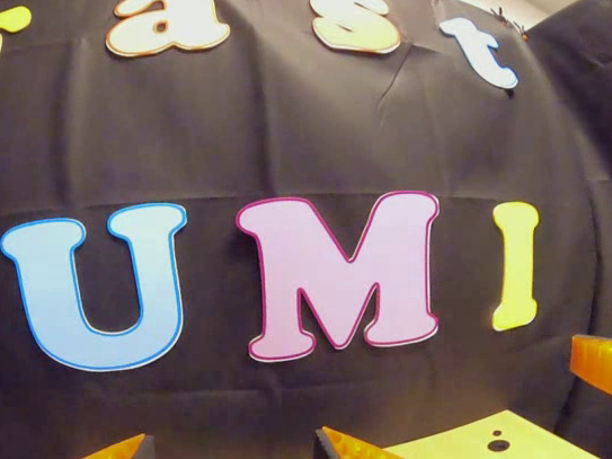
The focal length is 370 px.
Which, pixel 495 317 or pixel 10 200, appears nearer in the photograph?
pixel 10 200

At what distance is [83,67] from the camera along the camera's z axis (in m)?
0.52

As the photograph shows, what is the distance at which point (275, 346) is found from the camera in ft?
1.92

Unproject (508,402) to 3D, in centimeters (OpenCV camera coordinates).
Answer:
(55.3, 45.7, 72.2)

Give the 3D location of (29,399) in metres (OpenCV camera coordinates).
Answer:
(-0.529, 0.369, 0.473)

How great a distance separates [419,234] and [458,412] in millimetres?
477

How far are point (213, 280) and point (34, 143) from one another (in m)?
0.44

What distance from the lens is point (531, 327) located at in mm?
729

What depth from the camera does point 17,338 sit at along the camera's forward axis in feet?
1.56

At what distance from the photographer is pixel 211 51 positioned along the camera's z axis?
57.7cm

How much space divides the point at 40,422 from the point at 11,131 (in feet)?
2.20

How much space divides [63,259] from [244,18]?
0.62m

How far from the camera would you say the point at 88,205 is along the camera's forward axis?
1.709 ft

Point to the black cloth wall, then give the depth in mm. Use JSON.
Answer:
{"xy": [228, 316], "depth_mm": 572}

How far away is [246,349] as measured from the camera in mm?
578

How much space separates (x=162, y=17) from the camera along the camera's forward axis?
55.8cm

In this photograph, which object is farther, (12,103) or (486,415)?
(486,415)
